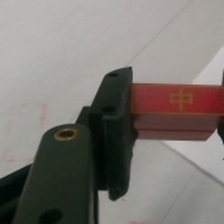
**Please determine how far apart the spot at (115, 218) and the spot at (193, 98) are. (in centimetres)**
10.6 cm.

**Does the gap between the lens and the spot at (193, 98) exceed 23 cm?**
No.

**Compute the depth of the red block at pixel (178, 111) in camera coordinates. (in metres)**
0.099 m.

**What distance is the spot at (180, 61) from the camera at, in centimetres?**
22.9 cm.

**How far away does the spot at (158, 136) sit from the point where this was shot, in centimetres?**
11.7 cm.

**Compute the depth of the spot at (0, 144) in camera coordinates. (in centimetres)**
20.6 cm.

